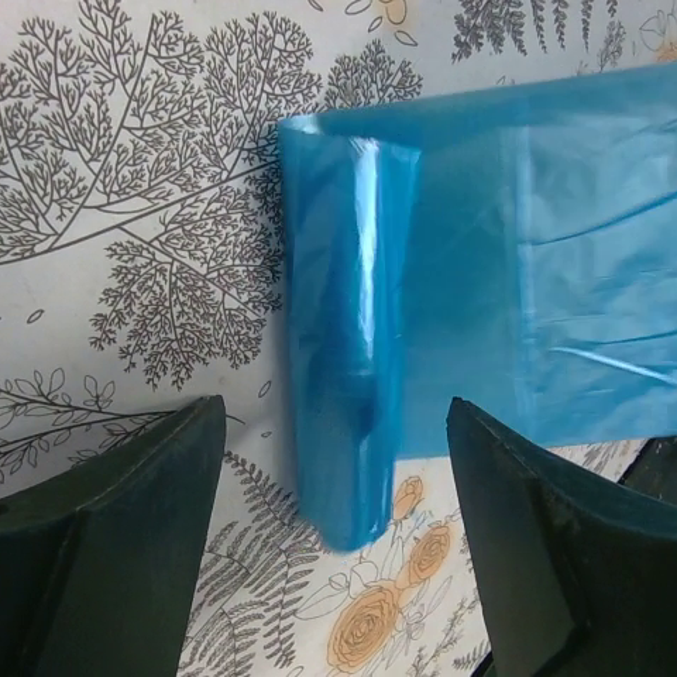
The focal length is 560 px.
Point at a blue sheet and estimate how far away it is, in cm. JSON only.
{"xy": [569, 254], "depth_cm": 16.1}
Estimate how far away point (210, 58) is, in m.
0.127
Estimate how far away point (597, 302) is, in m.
0.168
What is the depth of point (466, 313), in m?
0.166
